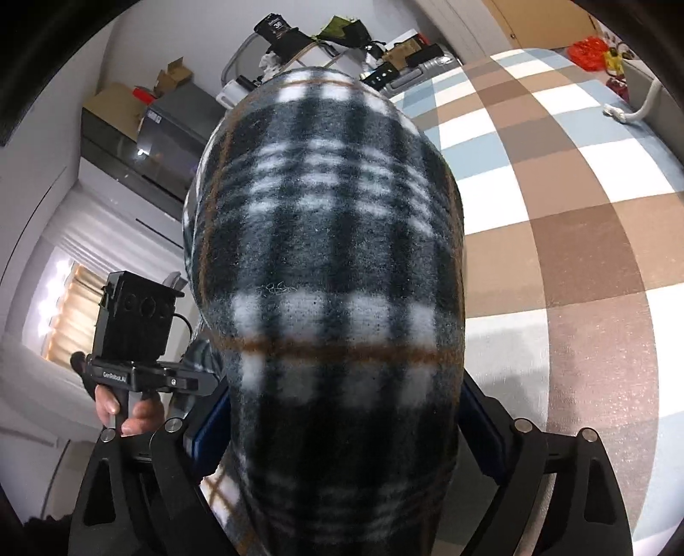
Which of the two, the point at (x=543, y=411) or the point at (x=533, y=287), is further from the camera? Return JSON.
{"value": "point at (x=533, y=287)"}

Now determine: the point at (x=502, y=97) or the point at (x=475, y=323), which is farther from the camera? Return JSON.
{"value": "point at (x=502, y=97)"}

The point at (x=501, y=140) and the point at (x=532, y=293): which of them is farther from the lens? Return JSON.
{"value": "point at (x=501, y=140)"}

distance the point at (x=533, y=287) and the point at (x=525, y=190)
Measure in metres. Return JSON.
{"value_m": 0.081}

Please tell me the depth of the point at (x=525, y=190) as seen from the camera. Measure in metres. Return JSON.
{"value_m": 0.150}

